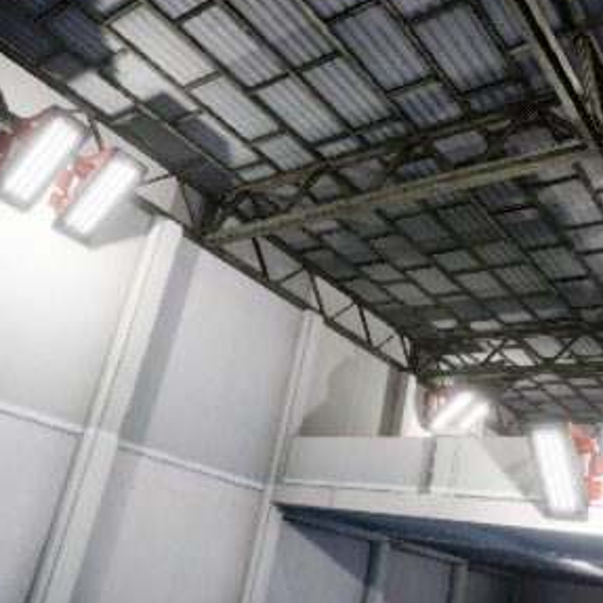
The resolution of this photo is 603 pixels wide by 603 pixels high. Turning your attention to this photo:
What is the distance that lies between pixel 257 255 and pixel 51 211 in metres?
4.41

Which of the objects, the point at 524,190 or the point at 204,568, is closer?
the point at 524,190

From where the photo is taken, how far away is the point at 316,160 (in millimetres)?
11766

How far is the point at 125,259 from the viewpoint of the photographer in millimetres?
11893

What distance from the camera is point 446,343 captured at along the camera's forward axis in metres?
17.7

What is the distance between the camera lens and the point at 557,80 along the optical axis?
23.8 ft

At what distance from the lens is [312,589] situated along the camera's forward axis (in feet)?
46.8

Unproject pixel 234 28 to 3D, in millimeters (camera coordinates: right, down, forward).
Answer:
(-851, -3645, 9410)

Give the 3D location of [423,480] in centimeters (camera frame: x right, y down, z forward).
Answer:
(216, 314, 1143)

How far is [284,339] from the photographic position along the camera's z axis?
14.5 metres

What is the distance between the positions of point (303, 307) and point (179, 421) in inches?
162

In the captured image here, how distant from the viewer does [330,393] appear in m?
15.4

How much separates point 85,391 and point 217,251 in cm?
384

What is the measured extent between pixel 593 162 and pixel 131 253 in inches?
305

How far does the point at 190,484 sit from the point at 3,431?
349cm

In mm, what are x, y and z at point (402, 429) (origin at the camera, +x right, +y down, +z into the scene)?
(2648, 3332, 16982)

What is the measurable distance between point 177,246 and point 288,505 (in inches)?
215

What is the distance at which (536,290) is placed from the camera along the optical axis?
46.9 ft

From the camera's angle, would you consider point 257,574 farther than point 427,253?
No

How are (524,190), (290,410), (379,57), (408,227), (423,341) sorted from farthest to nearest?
(423,341) → (290,410) → (408,227) → (524,190) → (379,57)

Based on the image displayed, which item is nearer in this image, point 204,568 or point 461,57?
point 461,57

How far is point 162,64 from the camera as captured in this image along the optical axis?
34.2ft

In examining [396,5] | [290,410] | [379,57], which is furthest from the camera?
[290,410]
